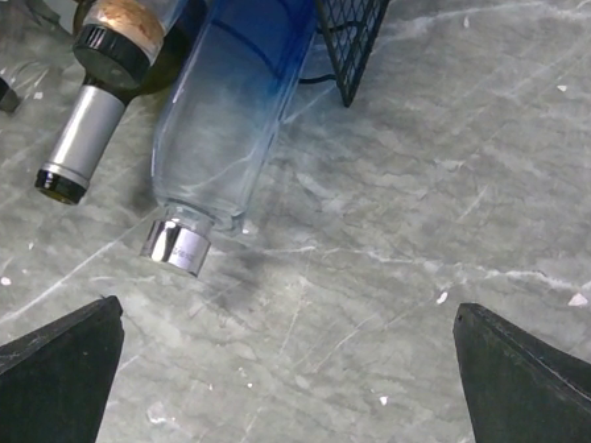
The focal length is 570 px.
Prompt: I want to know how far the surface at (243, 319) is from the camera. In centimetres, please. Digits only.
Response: 35.2

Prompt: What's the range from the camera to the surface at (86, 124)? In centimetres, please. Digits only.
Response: 34.2

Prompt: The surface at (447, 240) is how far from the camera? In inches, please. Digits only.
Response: 13.4

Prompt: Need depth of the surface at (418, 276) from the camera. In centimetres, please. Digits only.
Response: 33.8

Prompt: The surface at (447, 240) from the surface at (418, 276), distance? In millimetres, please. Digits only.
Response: 28

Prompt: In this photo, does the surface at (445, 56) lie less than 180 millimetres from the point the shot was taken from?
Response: No.

